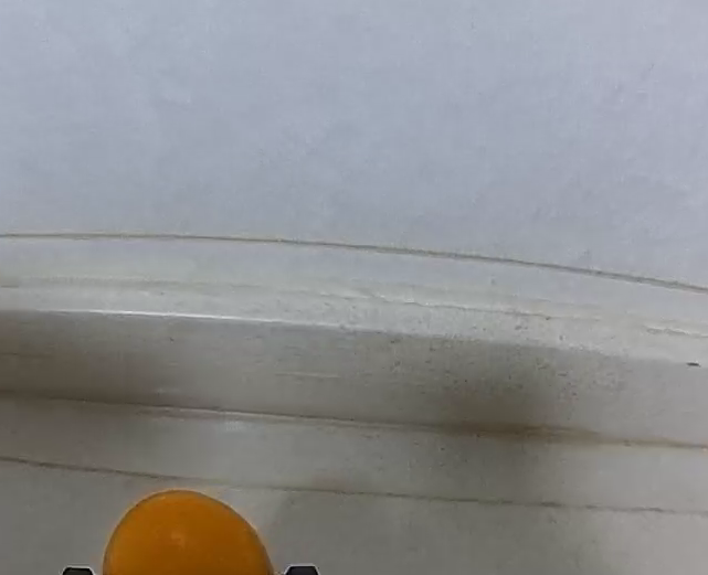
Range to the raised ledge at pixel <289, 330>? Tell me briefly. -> That's 21.1 centimetres.
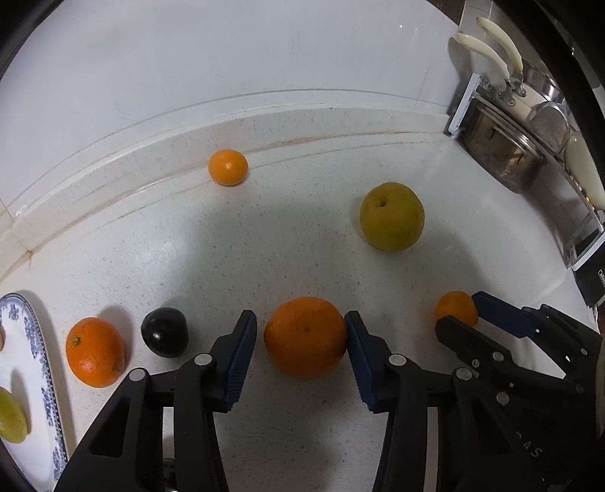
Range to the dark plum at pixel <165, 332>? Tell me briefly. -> That's 9.8 centimetres.
